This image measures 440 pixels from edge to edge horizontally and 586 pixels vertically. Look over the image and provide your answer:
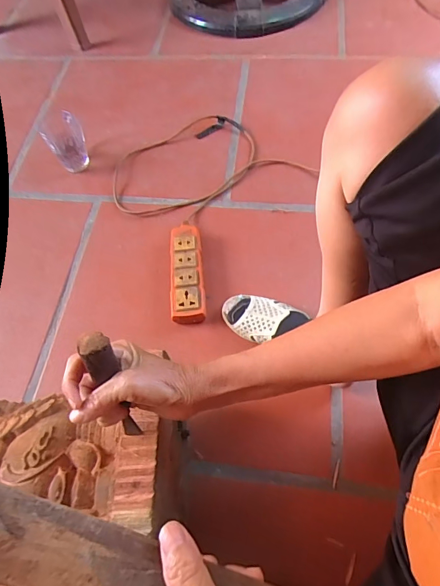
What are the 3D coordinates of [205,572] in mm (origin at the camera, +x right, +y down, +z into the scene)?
(-9, 165, 231)

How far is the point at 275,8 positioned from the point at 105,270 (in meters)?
0.937

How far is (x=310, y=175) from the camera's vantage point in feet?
2.872

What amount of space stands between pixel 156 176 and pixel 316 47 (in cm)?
60.8

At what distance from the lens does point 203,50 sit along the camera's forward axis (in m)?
1.122

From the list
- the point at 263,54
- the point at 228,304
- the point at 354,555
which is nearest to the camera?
the point at 354,555

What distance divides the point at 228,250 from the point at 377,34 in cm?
85.1

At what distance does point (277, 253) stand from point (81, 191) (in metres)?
0.475

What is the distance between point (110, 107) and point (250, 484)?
93.4 cm

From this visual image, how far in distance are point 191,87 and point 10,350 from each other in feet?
2.562

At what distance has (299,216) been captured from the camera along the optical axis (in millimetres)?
831

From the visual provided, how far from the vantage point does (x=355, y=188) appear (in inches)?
13.99

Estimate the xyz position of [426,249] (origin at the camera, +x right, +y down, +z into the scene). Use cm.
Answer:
(17.5, -3.7, 33.6)

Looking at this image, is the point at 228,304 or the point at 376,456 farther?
the point at 228,304

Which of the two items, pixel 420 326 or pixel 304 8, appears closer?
pixel 420 326

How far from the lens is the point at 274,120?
0.965 metres

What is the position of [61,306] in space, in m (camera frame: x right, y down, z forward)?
(-0.308, 0.025, 0.761)

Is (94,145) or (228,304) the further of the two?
(94,145)

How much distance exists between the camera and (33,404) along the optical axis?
1.633 feet

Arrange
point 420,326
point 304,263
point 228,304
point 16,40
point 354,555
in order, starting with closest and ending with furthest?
point 420,326
point 354,555
point 228,304
point 304,263
point 16,40

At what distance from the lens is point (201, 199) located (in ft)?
2.826

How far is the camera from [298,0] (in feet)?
3.724

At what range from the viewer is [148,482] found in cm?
39.8
